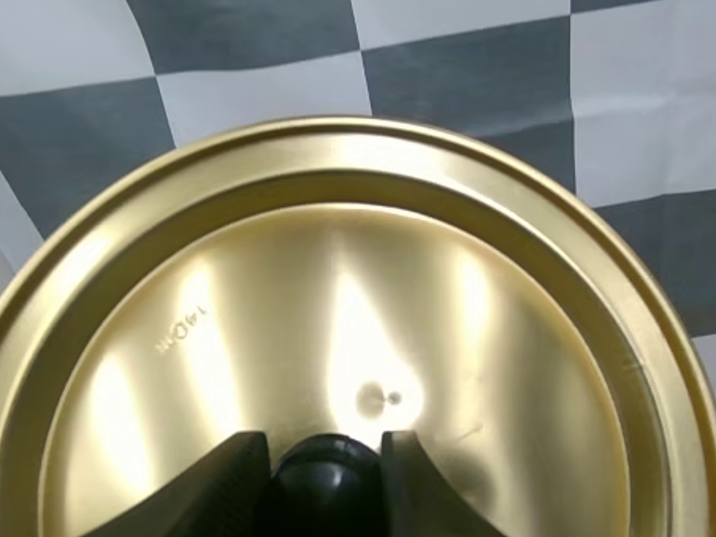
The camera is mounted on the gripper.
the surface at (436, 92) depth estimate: 0.476 metres
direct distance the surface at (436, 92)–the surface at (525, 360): 0.362 metres
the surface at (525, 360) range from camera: 0.151 metres
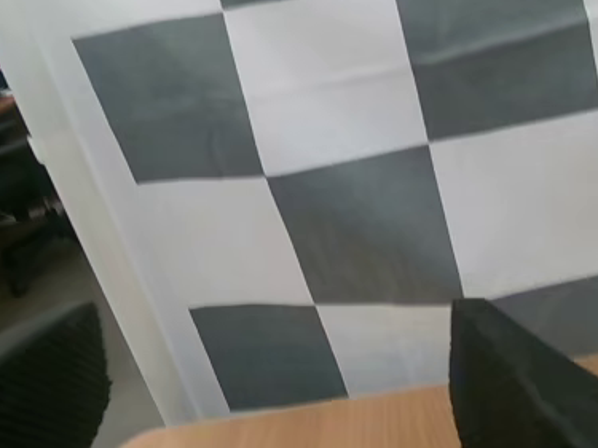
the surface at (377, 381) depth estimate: 0.685 metres
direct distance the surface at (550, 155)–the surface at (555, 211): 0.054 metres
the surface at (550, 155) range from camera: 0.548 metres
